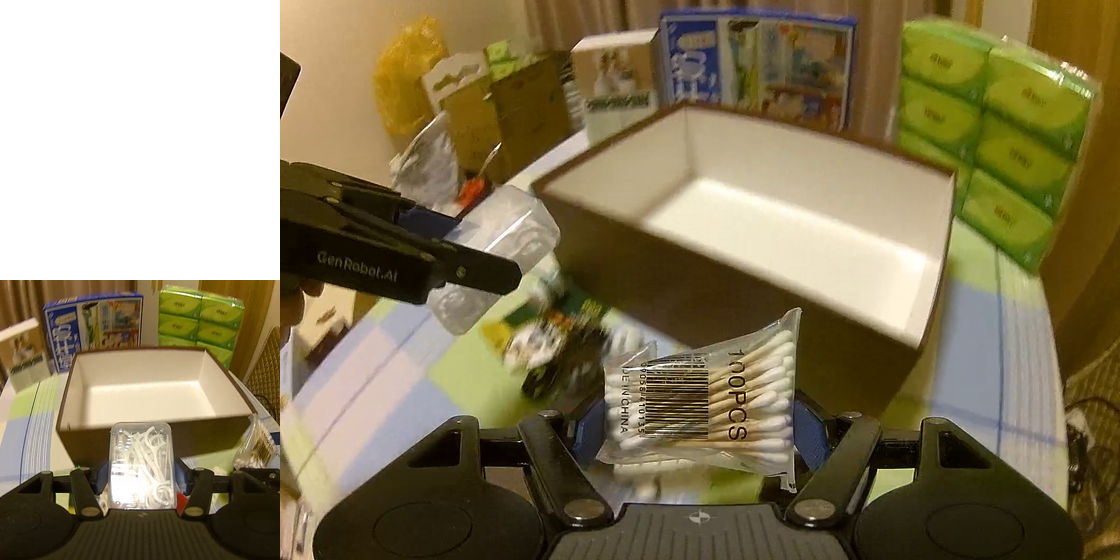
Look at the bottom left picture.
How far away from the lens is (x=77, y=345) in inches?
18.35

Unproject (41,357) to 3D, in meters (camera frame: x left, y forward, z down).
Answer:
(0.292, 0.441, -0.183)

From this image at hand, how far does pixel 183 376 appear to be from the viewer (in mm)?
487

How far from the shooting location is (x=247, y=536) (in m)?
0.04

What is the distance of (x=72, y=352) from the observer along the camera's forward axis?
47.7 centimetres

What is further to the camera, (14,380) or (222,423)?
(14,380)

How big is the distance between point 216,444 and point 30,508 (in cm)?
32.9

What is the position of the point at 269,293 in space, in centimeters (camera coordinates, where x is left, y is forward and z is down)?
(-69.0, 55.6, -67.5)

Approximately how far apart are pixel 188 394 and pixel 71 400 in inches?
11.88

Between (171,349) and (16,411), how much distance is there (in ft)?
1.48

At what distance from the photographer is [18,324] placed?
37.7cm

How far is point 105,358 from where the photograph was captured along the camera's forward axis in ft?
1.35

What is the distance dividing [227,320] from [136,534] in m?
0.57

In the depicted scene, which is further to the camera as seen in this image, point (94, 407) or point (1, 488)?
point (94, 407)

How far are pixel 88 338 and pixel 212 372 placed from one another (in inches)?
14.13

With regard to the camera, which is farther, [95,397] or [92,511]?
[95,397]

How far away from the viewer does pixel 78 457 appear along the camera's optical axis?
284 mm

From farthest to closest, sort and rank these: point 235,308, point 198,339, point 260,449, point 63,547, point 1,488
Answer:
1. point 198,339
2. point 235,308
3. point 1,488
4. point 260,449
5. point 63,547

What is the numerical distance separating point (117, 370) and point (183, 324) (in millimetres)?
270

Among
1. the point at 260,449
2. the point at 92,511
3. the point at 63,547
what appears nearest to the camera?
the point at 63,547

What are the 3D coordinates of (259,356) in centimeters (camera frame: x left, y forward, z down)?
(-66.0, 77.0, -35.5)

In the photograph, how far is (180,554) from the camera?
0.04 metres

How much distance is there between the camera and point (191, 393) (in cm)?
47.1
